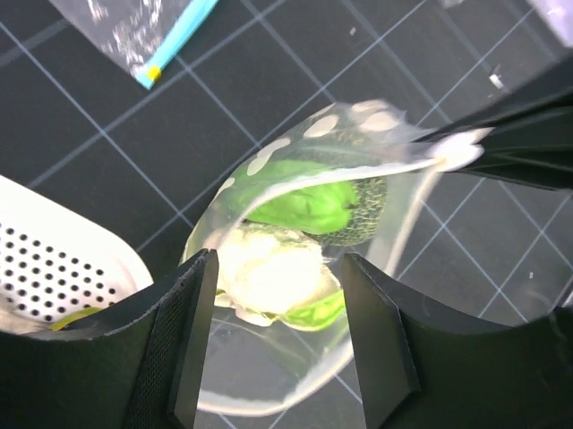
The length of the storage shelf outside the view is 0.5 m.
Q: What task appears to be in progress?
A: A clear plastic bag is apparently being held open so that items can be put into it or taken out of it.
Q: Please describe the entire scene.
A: An open transparent bag with pale dots near its rim lies on a dark surface marked with light grid lines, and it holds a bright green item and a pale, rounded item. Dark gripper fingers appear along the lower edge, and another dark tool at the right touches the rim of the bag. A white object with dark spots is at the left, and part of another clear bag with a blue strip is visible at the top.
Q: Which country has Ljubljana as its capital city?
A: Slovenia
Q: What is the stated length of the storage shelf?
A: 0.5 m
Q: distance between point 354,281 and the spot at 269,269? Give it in inches. Leave out the unit.
A: 5.3
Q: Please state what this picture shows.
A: The picture shows a close view from a gripper's camera of an open transparent bag containing green and pale items on a dark surface marked with a grid.
